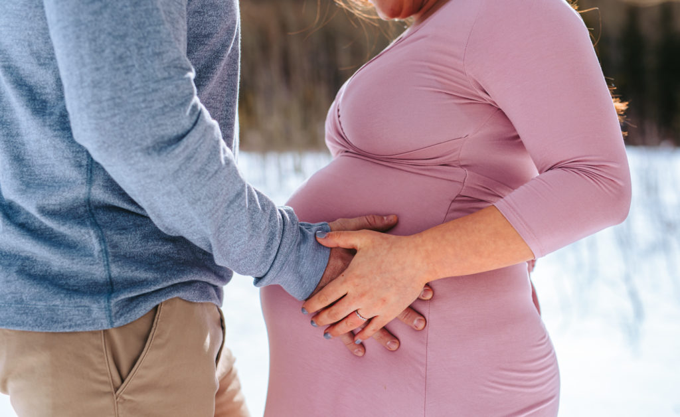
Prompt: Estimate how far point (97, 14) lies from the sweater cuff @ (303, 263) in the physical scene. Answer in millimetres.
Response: About 342 millimetres, straight-line.

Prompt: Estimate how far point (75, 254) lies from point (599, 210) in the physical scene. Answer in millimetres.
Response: About 558 millimetres, straight-line.

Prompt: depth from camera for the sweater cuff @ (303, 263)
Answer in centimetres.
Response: Estimated at 82.2 centimetres.

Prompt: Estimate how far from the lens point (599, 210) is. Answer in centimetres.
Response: Roughly 80.9 centimetres.

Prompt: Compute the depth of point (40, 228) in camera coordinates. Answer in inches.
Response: Estimated at 28.7 inches.

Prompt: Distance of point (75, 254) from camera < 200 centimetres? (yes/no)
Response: Yes.

